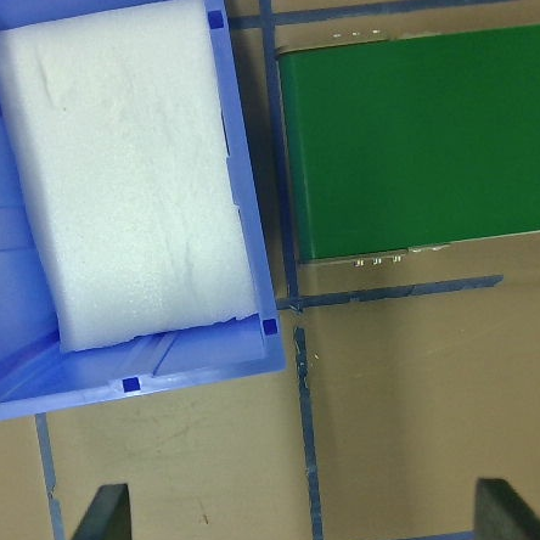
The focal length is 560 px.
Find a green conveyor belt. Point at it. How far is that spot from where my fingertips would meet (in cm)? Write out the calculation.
Where the fingertips would meet: pixel (297, 495), depth ≈ 16.0 cm
Green conveyor belt: pixel (438, 139), depth ≈ 41.1 cm
Ahead = object depth − fingertip depth = 41.1 − 16.0 = 25.1 cm
Right of the fingertips ≈ 12.2 cm
Down from the fingertips ≈ -16.9 cm
Total distance = √(ahead² + right² + down²) = √(25.1² + 12.2² + (-16.9)²) = 32.6 cm
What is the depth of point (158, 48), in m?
0.439
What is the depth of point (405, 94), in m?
0.407
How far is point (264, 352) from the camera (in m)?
0.363
